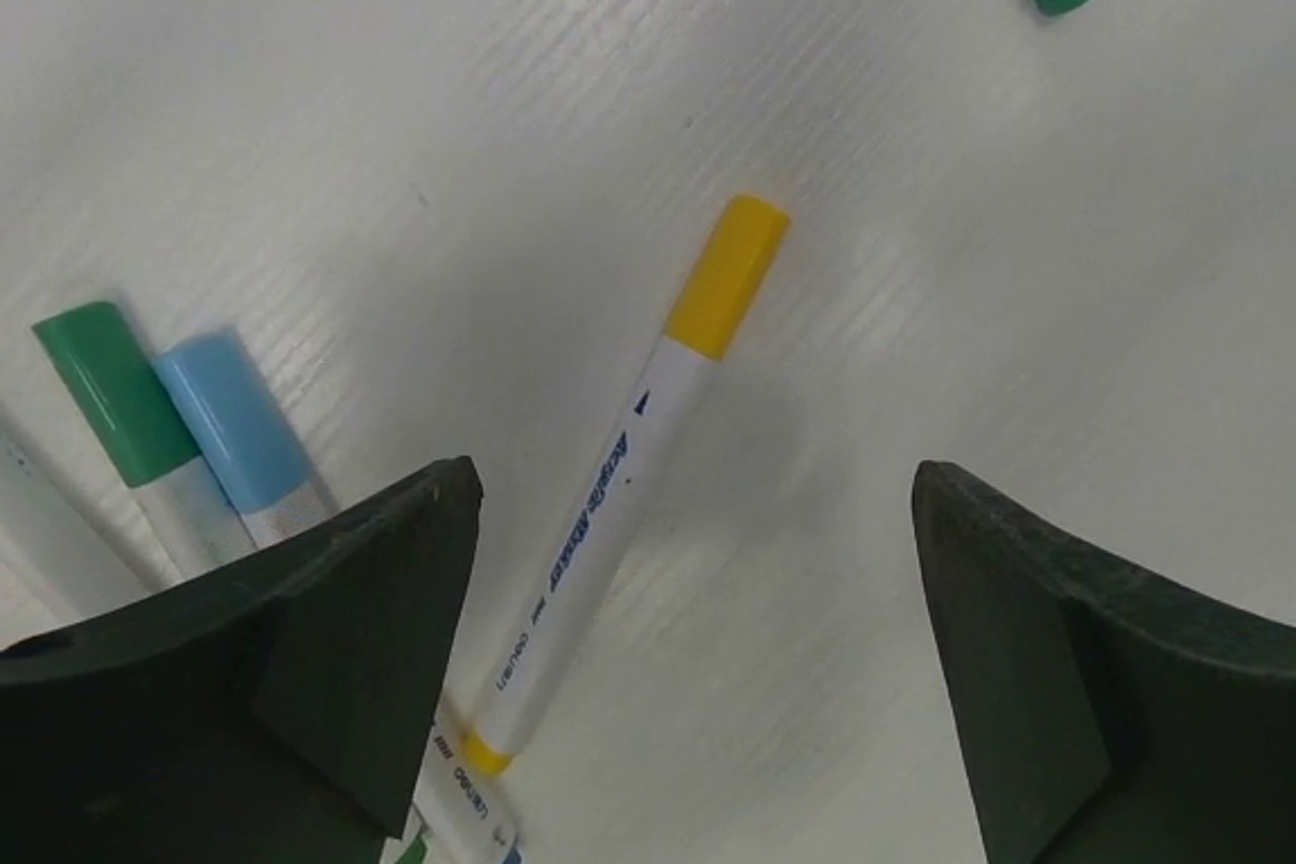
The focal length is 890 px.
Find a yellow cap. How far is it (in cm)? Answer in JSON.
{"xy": [725, 280], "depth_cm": 16.4}
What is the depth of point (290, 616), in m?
0.085
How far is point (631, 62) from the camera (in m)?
0.159
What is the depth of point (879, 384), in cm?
18.2
